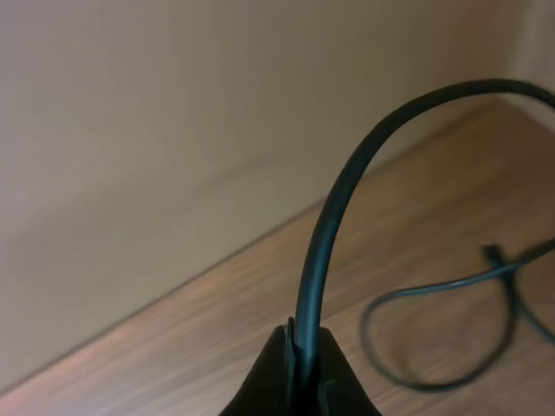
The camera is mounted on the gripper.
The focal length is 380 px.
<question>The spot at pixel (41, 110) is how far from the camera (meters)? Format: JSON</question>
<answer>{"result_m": 0.265}</answer>
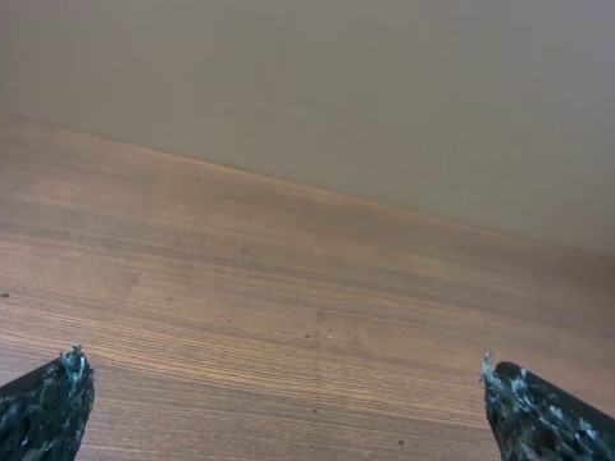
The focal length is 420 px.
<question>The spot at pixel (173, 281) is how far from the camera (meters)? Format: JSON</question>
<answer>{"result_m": 0.366}</answer>
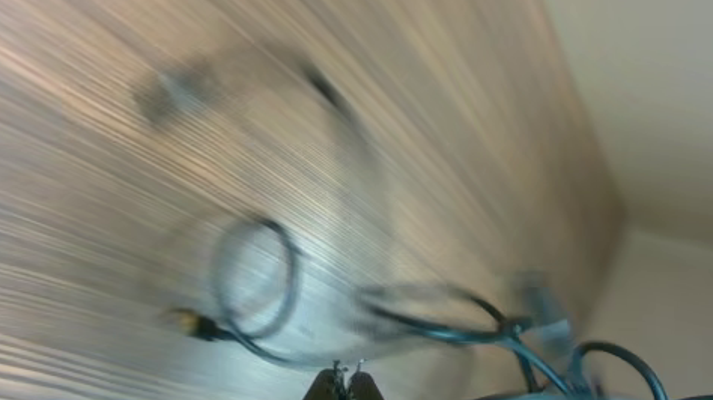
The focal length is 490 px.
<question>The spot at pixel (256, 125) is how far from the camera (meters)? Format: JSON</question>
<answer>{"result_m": 0.341}</answer>
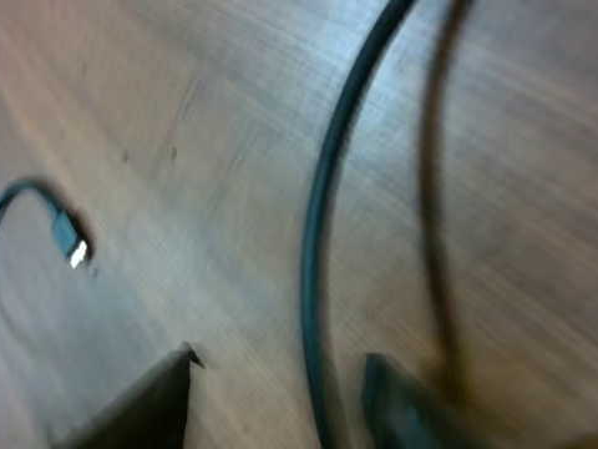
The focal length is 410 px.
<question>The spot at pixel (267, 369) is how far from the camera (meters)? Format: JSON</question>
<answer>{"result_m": 0.134}</answer>
